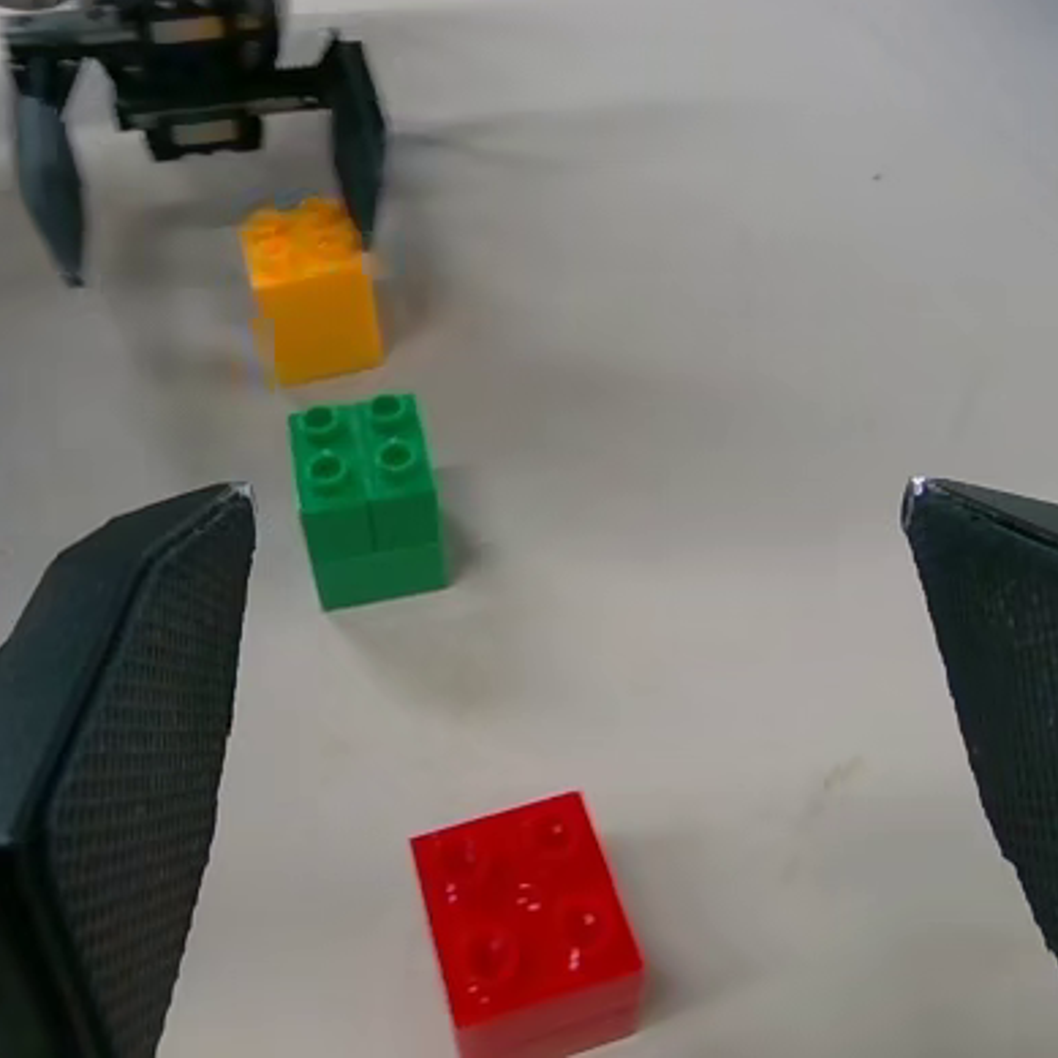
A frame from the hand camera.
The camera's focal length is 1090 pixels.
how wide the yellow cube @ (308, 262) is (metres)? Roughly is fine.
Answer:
0.03 meters.
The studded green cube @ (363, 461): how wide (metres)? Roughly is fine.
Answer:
0.03 meters.
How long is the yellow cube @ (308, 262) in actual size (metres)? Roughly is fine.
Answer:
0.05 meters.
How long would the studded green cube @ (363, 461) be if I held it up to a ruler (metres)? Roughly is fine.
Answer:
0.04 meters.
